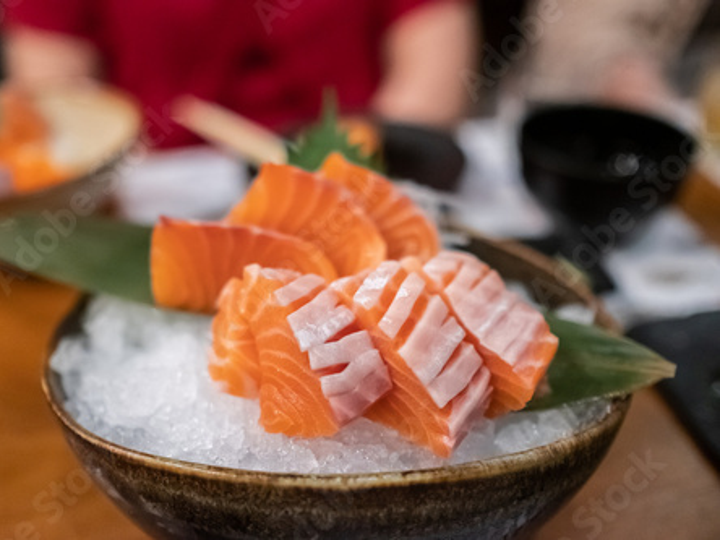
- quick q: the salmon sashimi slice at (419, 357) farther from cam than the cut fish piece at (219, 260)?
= no
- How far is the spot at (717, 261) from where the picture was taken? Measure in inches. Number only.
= 22.6
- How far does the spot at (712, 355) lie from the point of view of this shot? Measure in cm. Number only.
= 44.9
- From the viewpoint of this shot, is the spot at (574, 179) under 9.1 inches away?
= no
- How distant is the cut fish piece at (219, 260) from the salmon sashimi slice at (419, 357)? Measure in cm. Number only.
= 9.5
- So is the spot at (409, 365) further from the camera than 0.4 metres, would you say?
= no
